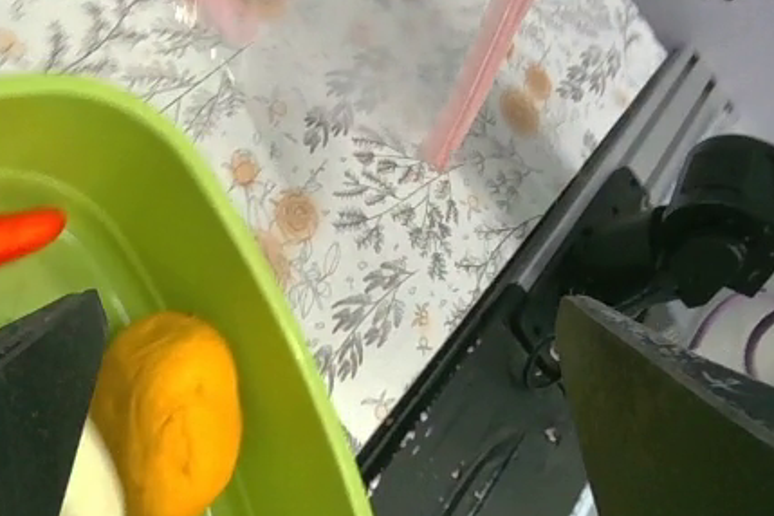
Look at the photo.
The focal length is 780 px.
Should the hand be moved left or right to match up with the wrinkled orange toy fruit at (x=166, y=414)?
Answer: left
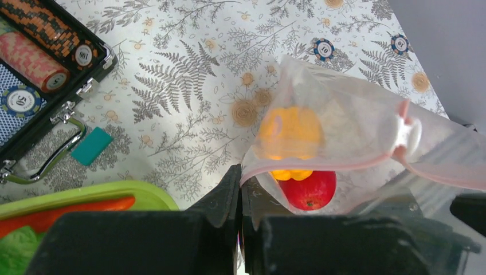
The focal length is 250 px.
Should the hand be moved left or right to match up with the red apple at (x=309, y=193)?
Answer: right
